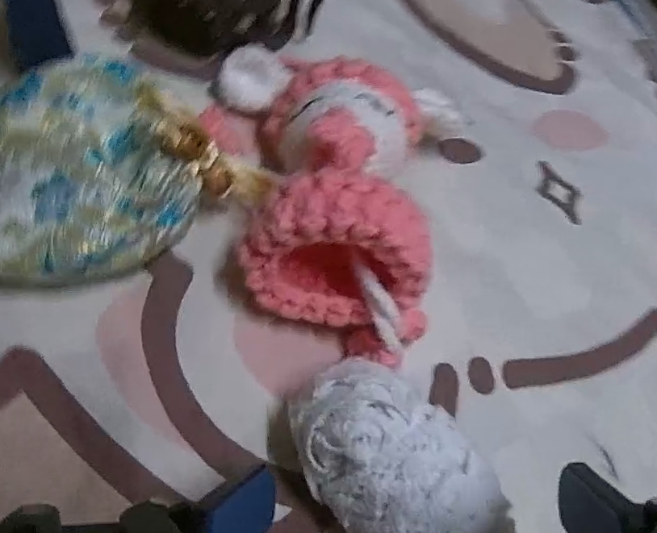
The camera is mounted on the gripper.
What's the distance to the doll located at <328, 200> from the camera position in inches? 6.7 in
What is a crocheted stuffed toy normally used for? It is normally used for play, cuddling or decoration.
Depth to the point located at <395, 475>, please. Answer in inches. 6.0 in
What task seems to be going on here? The gripper seems to be picking up or sorting small soft items on a patterned cloth.
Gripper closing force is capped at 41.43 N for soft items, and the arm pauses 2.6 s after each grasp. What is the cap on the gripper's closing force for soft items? 41.43 N
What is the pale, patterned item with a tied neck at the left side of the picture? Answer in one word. Pouch
